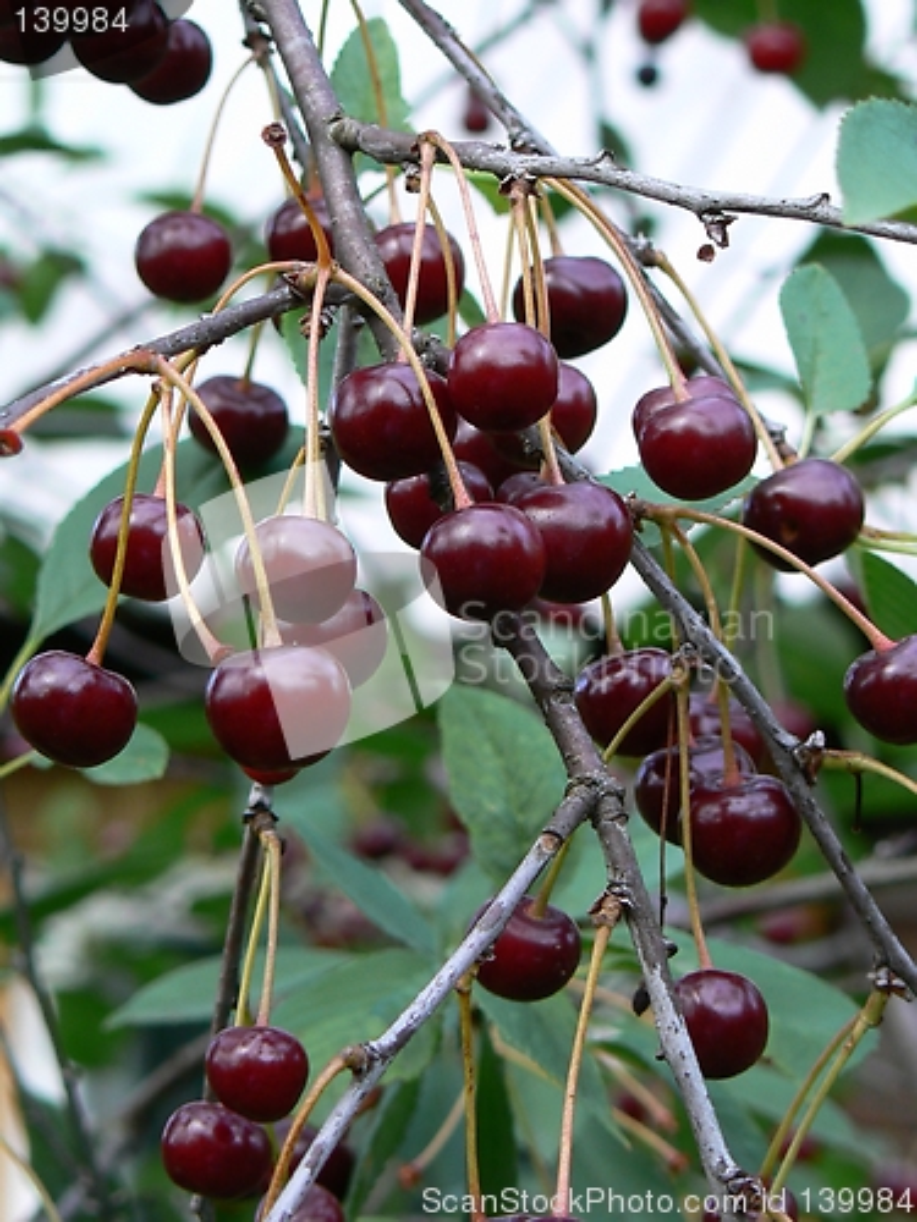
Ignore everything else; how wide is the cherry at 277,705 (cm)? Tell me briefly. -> Approximately 1.8 centimeters.
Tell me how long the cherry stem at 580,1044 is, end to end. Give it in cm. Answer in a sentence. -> It's 4.2 centimeters long.
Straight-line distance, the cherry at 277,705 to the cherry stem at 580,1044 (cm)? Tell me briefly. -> Approximately 5.8 centimeters.
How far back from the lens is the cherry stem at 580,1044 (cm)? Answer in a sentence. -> The depth is 28.7 centimeters.
